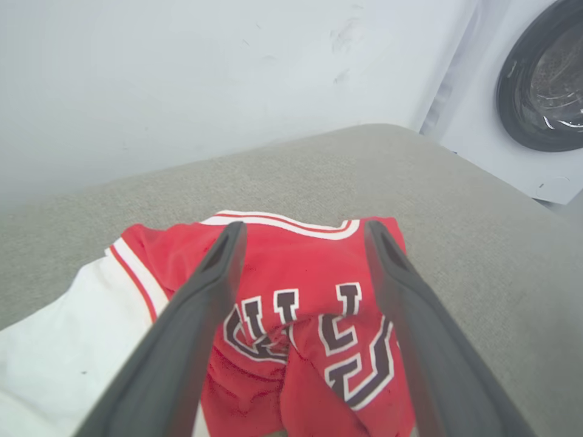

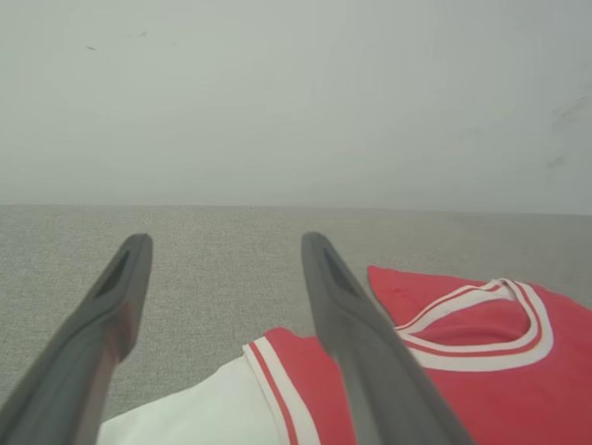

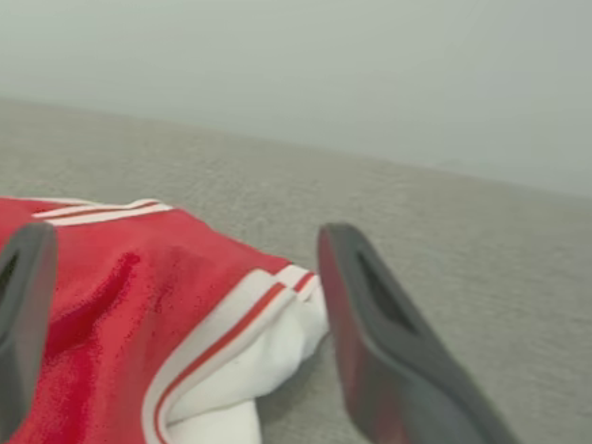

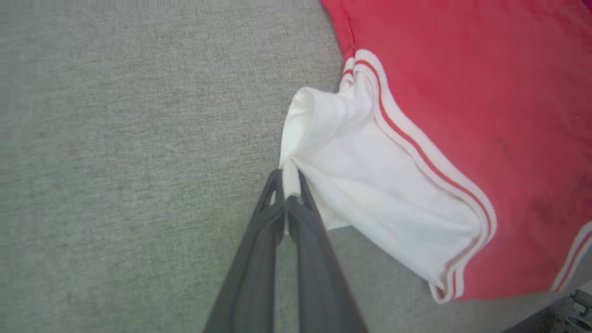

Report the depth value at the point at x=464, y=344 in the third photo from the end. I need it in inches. Around 10.5 inches
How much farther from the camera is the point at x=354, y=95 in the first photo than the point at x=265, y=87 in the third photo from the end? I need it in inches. 4.2 inches
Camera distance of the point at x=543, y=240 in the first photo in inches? Around 13.7 inches
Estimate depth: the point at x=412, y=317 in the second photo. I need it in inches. Around 11.6 inches
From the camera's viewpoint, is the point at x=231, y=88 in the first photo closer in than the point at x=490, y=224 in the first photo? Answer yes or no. No
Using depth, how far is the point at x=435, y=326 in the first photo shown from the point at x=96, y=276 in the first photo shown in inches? Around 9.3 inches
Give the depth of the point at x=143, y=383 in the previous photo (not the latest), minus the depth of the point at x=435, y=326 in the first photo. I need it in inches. 5.2 inches
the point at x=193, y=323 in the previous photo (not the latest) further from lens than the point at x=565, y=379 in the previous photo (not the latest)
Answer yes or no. No
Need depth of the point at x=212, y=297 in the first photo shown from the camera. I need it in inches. Around 3.1 inches
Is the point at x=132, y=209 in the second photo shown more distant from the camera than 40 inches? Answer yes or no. No
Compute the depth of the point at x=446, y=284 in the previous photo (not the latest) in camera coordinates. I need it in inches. Around 12.6 inches
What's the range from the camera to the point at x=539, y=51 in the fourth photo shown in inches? Around 7.0 inches
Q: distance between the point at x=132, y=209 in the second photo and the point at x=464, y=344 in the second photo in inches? Around 14.2 inches
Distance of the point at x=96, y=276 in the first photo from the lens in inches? Around 8.8 inches
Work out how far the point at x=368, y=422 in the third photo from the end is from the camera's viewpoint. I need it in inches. Around 2.7 inches
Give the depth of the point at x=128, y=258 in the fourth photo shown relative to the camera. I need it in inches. Around 4.1 inches
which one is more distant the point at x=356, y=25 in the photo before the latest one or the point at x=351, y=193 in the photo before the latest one The point at x=356, y=25 in the photo before the latest one
